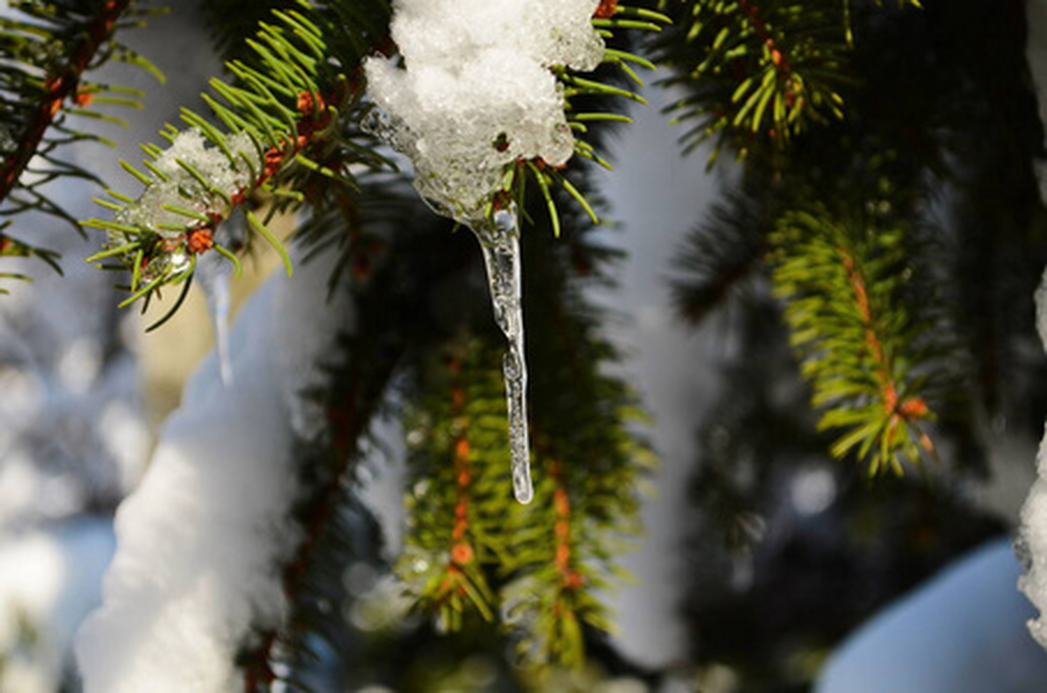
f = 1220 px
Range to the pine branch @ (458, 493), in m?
Estimated at 0.360 meters.

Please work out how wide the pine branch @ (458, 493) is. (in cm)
I'd say 2.8 centimeters.

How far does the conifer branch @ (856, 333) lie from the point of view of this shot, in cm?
33.4 centimeters from the camera.

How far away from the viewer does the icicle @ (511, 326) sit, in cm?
I'd estimate 27.2 centimeters.

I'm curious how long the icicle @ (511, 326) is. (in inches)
around 2.5 inches

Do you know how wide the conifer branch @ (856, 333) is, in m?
roughly 0.033 meters

